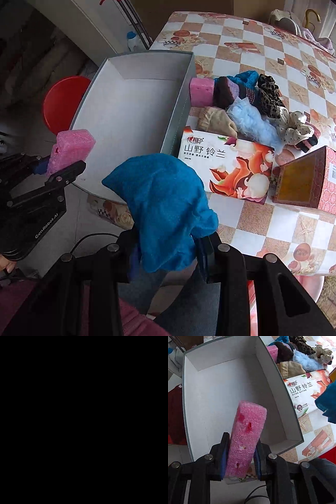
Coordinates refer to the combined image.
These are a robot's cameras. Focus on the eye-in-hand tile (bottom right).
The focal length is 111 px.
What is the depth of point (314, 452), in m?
0.230
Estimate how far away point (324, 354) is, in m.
0.245
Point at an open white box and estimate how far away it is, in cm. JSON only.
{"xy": [224, 386], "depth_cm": 31.3}
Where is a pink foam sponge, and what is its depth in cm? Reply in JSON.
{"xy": [247, 440], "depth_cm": 8.5}
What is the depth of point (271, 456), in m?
0.078
